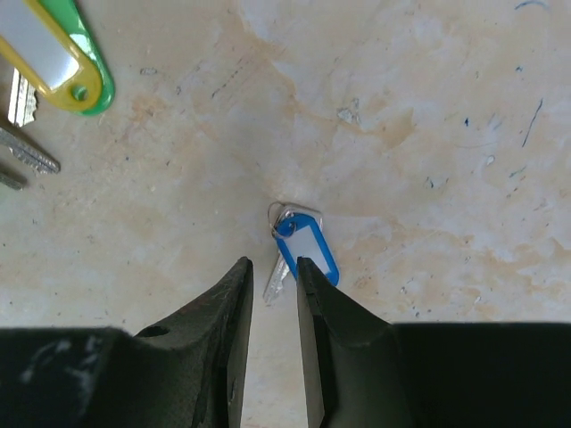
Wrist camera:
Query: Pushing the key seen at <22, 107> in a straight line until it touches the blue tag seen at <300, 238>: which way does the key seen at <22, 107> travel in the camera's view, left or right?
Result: Right
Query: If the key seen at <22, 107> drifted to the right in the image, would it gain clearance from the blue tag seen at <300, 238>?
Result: No
